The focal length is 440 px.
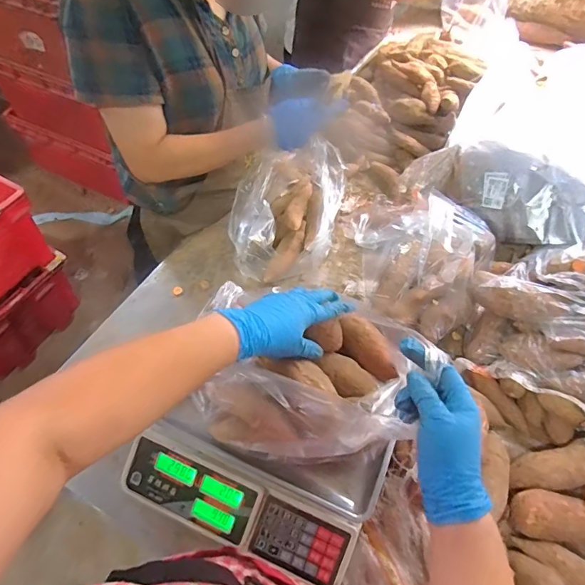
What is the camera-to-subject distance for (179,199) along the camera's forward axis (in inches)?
34.56

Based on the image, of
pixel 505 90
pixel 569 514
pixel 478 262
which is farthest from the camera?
pixel 505 90

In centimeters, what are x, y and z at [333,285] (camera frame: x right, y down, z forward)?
(8.5, -1.6, 90.0)

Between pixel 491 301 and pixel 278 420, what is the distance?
1.485 feet

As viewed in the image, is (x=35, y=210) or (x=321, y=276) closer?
(x=321, y=276)

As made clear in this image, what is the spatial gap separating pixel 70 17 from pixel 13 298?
1086 mm

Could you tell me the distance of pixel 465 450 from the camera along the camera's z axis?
38.7 centimetres

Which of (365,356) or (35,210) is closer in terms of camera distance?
(365,356)

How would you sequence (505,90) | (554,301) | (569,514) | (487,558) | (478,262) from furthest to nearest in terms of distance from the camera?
1. (505,90)
2. (478,262)
3. (554,301)
4. (569,514)
5. (487,558)

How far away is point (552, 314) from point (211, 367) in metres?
0.562

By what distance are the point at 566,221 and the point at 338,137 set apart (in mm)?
559

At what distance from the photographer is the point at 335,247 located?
2.982 ft

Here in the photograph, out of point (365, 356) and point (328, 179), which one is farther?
point (328, 179)

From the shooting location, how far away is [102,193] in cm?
217.1

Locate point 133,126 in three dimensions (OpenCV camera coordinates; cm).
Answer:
(-25.7, -27.1, 71.3)

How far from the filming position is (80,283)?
6.309ft

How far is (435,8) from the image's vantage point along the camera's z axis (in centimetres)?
164.9

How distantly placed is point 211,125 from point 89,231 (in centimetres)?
149.7

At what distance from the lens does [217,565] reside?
45.0cm

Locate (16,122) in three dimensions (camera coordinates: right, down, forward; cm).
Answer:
(-125.9, -77.8, 202.5)

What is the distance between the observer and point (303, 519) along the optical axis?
1.902ft

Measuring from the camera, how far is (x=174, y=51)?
685mm

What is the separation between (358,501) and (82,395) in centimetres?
35.3
